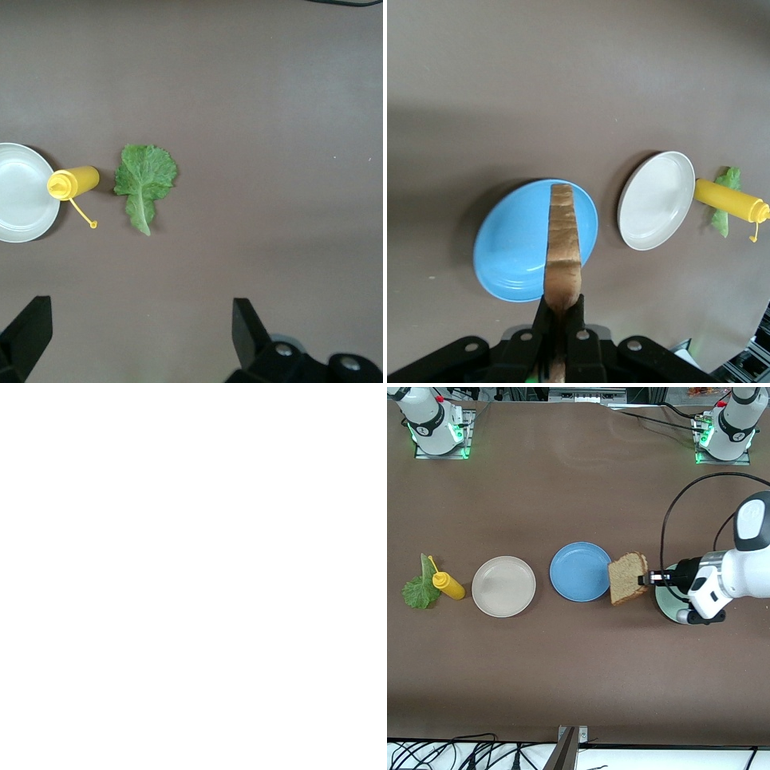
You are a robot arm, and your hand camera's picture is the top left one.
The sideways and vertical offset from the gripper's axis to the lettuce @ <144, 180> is 2.6 cm to the left and 3.5 cm up.
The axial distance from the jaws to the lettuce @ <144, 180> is 42.6 cm.
